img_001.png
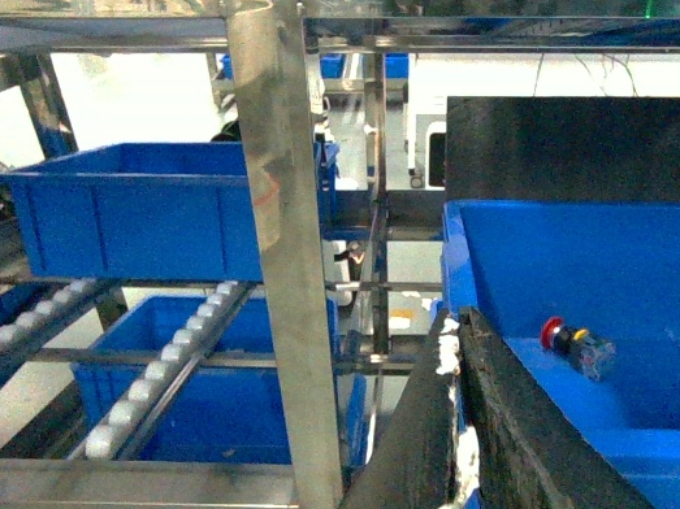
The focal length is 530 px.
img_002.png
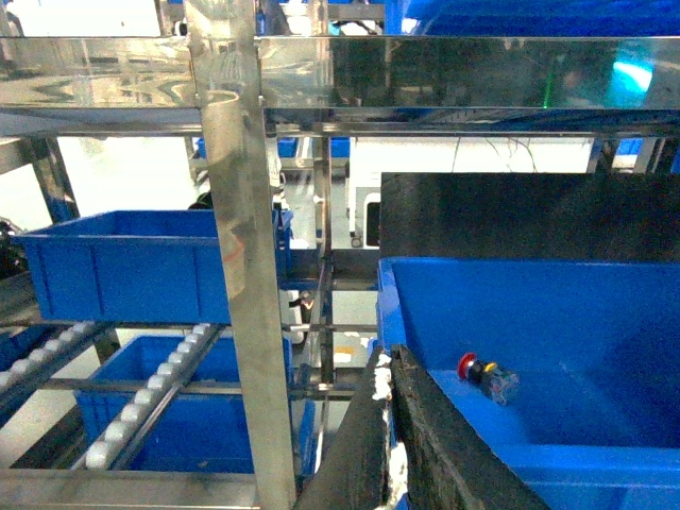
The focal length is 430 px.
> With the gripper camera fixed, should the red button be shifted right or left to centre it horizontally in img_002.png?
left
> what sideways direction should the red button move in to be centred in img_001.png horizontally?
left
